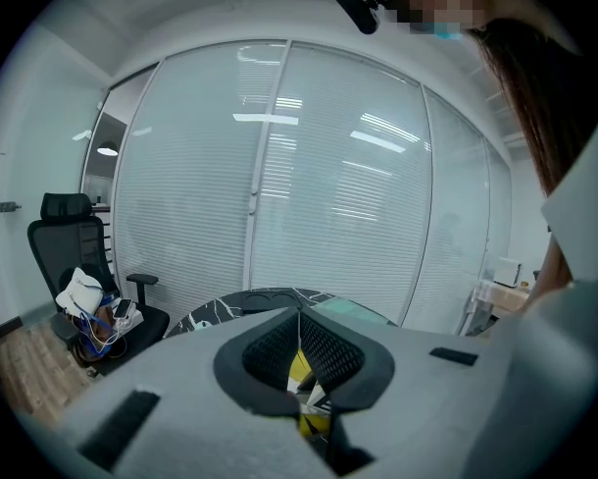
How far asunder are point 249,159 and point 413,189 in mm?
967

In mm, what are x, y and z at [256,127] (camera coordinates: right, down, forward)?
(-223, -590, 646)

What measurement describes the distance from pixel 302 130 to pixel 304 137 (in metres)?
0.048

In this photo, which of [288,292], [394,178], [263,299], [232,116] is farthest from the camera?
[394,178]

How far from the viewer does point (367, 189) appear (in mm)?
738

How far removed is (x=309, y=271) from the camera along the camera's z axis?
0.774 m

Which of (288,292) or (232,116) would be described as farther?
(232,116)

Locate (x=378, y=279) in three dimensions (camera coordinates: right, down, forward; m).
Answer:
(0.482, 0.242, 0.820)

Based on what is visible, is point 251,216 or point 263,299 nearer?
point 263,299

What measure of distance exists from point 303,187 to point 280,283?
1.669 ft

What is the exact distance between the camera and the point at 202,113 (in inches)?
23.54

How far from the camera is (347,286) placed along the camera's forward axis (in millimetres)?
806

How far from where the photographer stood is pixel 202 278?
737 millimetres

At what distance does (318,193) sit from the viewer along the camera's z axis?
722mm

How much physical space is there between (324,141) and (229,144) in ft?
1.640

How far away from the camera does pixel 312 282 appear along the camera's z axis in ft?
2.571

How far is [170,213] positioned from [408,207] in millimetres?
1393

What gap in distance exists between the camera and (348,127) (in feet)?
2.235

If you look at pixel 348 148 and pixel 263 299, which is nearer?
pixel 263 299

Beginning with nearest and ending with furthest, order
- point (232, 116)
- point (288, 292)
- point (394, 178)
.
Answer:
point (288, 292)
point (232, 116)
point (394, 178)

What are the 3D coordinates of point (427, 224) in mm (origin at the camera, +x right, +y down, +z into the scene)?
(854, -96, 798)

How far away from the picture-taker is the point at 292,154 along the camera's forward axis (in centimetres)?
68.5

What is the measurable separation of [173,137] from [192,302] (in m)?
1.002
